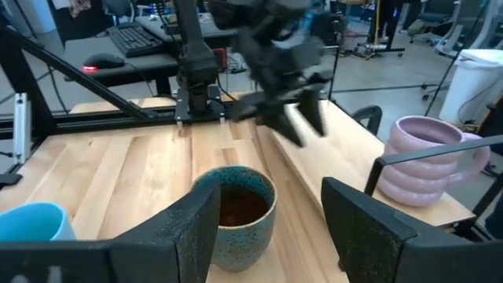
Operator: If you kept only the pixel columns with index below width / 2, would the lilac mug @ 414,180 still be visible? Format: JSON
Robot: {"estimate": "no"}
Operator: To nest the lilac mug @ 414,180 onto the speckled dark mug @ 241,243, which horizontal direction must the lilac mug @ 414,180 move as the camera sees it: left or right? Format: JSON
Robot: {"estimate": "left"}
